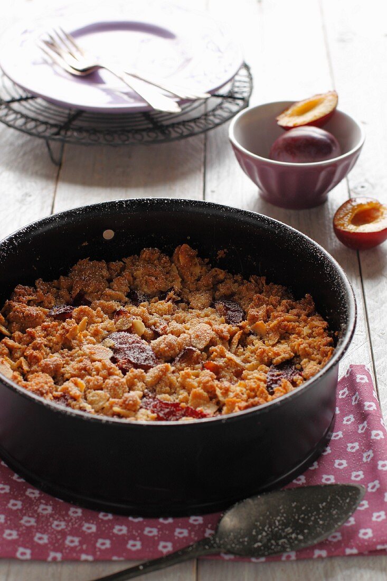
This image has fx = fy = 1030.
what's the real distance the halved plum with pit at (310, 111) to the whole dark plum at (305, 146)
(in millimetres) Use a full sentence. The vector from the halved plum with pit at (310, 111) to the whole dark plum at (305, 146) has a length of 57 mm.
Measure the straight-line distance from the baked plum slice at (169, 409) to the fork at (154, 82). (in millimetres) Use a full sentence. distance from the baked plum slice at (169, 409) to the fork at (154, 82) is roughly 330 mm
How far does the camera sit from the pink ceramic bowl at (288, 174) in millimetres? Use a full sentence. The pink ceramic bowl at (288, 174) is at a depth of 806 mm.
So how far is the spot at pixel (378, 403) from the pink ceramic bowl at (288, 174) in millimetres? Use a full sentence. The distance from the spot at pixel (378, 403) to the pink ceramic bowl at (288, 174) is 216 mm.
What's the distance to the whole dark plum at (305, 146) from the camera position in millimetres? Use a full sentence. The z-distance from the camera to the whole dark plum at (305, 146) is 804 mm.
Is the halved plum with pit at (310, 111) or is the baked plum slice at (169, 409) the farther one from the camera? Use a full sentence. Seen from the camera, of the halved plum with pit at (310, 111) and the baked plum slice at (169, 409) the further one is the halved plum with pit.
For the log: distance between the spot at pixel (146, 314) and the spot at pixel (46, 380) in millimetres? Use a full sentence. Between the spot at pixel (146, 314) and the spot at pixel (46, 380), the distance is 87 mm.
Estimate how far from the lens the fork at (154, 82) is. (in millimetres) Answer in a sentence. The distance from the camera to the fork at (154, 82) comes out to 842 mm.
